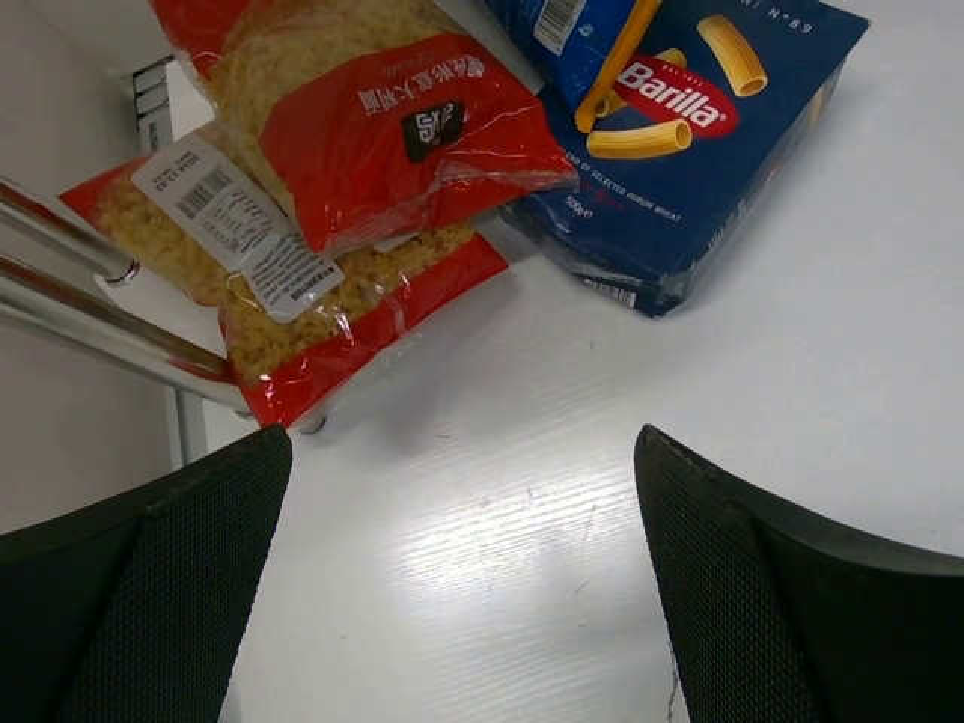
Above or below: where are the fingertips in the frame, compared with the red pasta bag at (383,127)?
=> below
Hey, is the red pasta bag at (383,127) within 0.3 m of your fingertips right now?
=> yes
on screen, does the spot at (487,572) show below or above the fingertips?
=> below
